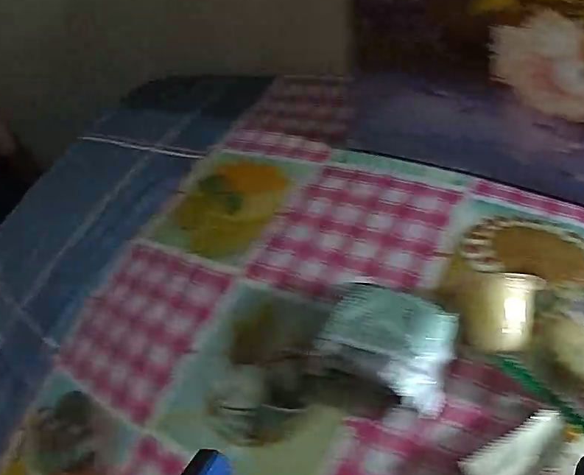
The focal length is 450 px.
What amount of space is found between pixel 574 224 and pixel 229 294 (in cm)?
24.3

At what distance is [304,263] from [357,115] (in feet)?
0.443

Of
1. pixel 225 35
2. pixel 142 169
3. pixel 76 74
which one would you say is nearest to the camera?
pixel 142 169

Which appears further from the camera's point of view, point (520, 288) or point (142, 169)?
point (142, 169)

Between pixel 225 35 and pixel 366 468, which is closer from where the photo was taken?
pixel 366 468

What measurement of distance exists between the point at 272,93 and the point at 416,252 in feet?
0.946

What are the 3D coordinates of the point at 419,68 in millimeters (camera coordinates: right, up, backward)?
(84, 126, -304)

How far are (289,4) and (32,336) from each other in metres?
0.415

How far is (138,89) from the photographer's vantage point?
653mm

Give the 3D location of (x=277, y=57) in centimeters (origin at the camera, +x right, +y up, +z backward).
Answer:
(-2.6, 21.4, -50.8)

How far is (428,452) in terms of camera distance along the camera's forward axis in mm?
200

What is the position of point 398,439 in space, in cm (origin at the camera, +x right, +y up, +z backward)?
(5.2, -10.3, -21.1)

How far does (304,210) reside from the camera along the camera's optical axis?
1.129ft

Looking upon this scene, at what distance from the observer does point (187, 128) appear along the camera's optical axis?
500mm

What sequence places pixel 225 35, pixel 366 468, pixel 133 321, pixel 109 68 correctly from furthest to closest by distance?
pixel 109 68 → pixel 225 35 → pixel 133 321 → pixel 366 468

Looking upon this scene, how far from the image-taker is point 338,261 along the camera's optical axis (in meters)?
0.301

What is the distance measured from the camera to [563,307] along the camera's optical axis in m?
0.228

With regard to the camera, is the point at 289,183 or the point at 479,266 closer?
the point at 479,266

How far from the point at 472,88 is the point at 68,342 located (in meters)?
0.362

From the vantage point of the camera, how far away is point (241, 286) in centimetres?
31.3

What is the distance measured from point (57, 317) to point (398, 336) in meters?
0.303

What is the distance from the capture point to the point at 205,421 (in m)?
0.253

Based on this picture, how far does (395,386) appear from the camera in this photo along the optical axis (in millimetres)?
206
